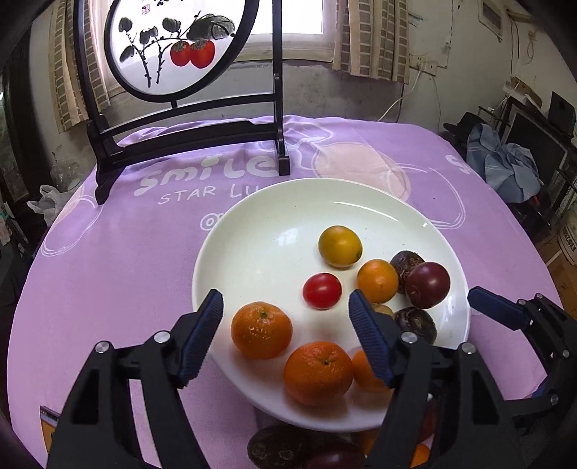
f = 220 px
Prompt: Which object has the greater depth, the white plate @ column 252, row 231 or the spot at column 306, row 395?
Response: The white plate @ column 252, row 231

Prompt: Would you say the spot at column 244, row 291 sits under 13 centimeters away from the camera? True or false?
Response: False

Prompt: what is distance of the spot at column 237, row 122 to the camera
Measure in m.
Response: ~0.327 meters

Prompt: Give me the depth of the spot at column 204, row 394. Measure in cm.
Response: ~13.3 centimeters

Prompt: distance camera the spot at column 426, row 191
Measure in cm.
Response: ~28.9 centimeters

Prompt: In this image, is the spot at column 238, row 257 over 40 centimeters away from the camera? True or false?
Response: False

